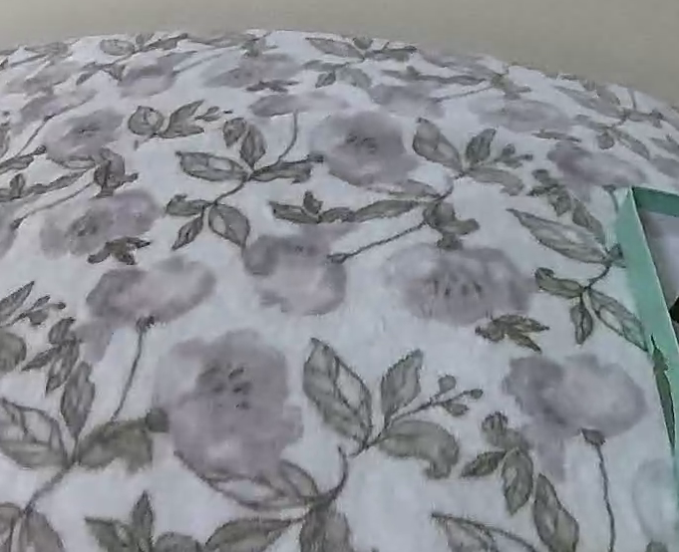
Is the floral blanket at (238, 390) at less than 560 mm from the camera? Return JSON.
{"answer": true}
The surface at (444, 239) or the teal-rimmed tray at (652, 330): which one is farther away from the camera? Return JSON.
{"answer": "surface at (444, 239)"}
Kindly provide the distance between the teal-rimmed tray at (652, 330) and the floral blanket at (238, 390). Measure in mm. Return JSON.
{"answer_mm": 197}
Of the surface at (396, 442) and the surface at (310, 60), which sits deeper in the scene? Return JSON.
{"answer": "surface at (310, 60)"}
